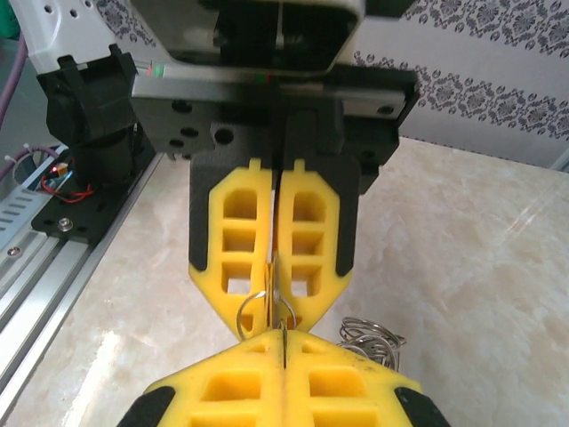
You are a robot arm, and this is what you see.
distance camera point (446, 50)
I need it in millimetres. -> 579
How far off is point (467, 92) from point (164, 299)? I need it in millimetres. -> 611
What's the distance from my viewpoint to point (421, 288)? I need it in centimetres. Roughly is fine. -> 40
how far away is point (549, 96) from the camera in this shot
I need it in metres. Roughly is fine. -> 0.61
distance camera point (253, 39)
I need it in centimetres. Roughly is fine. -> 9
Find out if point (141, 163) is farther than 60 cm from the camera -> No
